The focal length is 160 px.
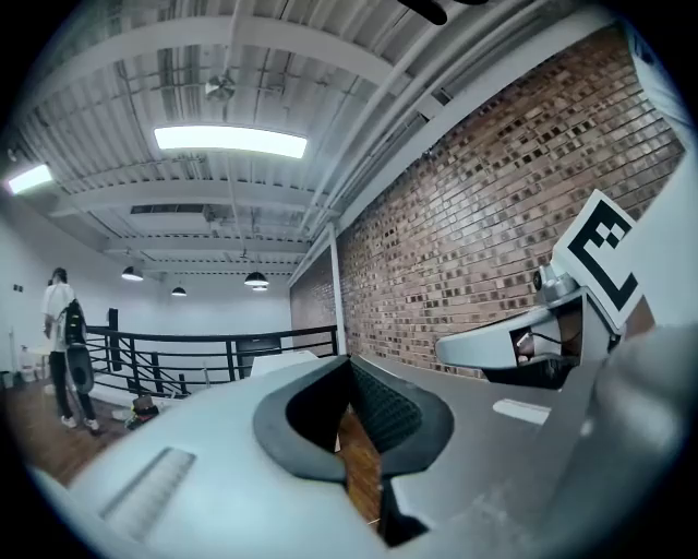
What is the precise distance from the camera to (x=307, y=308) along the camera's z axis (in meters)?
4.47

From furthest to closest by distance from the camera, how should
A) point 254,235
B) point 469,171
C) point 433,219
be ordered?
point 254,235, point 433,219, point 469,171

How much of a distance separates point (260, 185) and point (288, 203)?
498 millimetres

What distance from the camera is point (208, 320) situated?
16.262ft

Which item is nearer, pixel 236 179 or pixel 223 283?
pixel 236 179

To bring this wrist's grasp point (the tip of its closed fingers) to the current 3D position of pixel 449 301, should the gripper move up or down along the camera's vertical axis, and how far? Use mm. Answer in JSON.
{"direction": "down", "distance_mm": 121}

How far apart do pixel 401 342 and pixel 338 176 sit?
2244mm

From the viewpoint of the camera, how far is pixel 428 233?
1.19 metres

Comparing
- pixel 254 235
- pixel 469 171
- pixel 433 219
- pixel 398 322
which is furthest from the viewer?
pixel 254 235

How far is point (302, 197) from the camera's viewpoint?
226.9 centimetres

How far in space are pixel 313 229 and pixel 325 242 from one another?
0.48 metres

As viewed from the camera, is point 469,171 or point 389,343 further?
point 389,343

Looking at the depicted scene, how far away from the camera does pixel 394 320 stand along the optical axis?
1.52 metres

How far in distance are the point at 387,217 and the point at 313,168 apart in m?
1.25

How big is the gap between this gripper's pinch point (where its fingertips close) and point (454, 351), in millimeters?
78

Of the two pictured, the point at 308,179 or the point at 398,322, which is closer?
the point at 398,322

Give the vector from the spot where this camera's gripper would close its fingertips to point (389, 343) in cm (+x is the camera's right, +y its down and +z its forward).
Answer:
(40.6, 61.6, 145.2)

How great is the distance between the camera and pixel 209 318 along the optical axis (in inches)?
196.78

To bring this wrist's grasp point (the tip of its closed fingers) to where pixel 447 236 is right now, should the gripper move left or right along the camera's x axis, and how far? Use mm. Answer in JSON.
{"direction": "right", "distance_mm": 688}

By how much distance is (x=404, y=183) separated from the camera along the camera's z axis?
4.514ft

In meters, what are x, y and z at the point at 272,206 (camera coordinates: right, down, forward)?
(-1.083, -0.992, 2.117)

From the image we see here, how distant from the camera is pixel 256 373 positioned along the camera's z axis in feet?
3.42

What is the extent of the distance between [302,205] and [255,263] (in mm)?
3801

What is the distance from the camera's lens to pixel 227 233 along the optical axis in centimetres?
310.3

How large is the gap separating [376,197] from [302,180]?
1.14 metres

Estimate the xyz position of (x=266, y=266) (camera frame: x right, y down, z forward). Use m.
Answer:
(-2.877, -0.345, 5.445)

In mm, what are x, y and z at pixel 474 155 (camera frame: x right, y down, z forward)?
(835, -802, 782)
